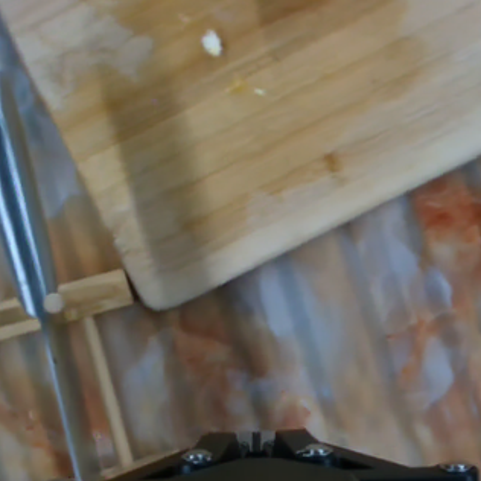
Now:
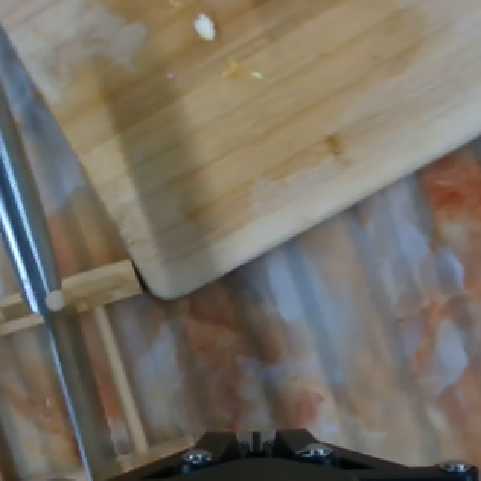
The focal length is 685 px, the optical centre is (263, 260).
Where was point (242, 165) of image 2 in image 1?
[241, 178]
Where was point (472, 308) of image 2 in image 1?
[458, 326]
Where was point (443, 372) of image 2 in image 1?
[429, 388]
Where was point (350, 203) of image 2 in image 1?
[344, 220]
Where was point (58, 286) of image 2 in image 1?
[55, 290]
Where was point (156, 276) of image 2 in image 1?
[148, 286]
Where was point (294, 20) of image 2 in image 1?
[296, 41]
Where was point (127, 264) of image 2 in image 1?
[119, 273]
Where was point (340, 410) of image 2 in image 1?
[327, 424]
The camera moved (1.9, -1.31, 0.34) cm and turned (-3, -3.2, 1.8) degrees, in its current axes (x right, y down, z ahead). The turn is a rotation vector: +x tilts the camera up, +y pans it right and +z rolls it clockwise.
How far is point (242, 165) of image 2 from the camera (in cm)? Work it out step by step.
In image 1: (241, 178)
Lens distortion: small
Corrected for the turn = (241, 178) rotated by (3, 3.2, -1.8) degrees = (276, 142)
Shift in x = 276 - 242 = 34 px
Pixels from centre = 276 - 263 = 13 px
Depth = (focal length * move right - pixels from centre * move ahead) / shift = (685 * 1.9 - 13 * 0.34) / 34 = (1301.5 - 4.42) / 34 = 1297.08 / 34 = 38.1 cm
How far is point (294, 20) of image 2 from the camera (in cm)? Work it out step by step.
In image 1: (296, 41)
Lens distortion: small
Corrected for the turn = (296, 41) rotated by (3, 3.2, -1.8) degrees = (328, -2)
Shift in x = 328 - 294 = 34 px
Pixels from centre = 328 - 263 = 65 px
Depth = (focal length * move right - pixels from centre * move ahead) / shift = (685 * 1.9 - 65 * 0.34) / 34 = (1301.5 - 22.1) / 34 = 1279.4 / 34 = 37.6 cm
